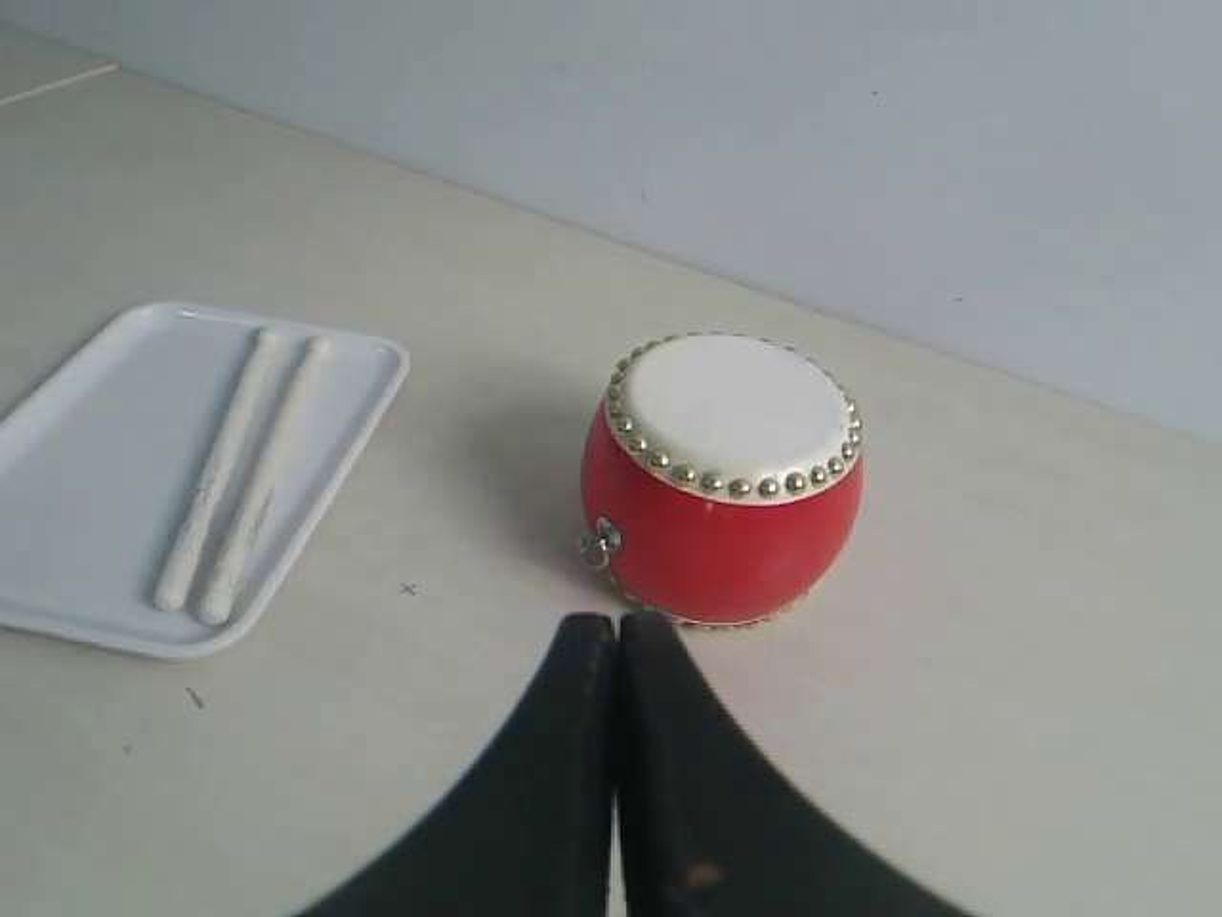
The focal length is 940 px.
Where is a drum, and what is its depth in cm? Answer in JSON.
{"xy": [720, 514], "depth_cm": 40.5}
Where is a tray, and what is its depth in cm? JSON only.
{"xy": [96, 442], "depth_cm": 52.9}
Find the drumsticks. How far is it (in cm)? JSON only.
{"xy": [260, 478], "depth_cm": 51.1}
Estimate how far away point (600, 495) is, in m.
0.439
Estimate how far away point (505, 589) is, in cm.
47.3
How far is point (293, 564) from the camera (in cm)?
47.4
